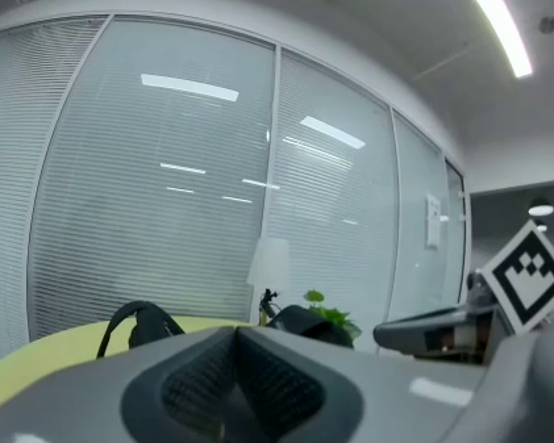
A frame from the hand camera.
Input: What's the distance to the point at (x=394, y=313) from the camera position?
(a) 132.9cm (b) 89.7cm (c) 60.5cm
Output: a
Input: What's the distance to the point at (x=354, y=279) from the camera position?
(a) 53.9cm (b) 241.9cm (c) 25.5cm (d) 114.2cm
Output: d
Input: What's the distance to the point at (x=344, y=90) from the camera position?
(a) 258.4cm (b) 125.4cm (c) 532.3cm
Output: b
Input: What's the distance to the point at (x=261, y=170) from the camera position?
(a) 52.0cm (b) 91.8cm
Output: b
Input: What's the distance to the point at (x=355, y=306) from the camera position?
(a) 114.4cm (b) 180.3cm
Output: a
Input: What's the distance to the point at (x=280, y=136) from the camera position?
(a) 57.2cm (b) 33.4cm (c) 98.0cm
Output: c
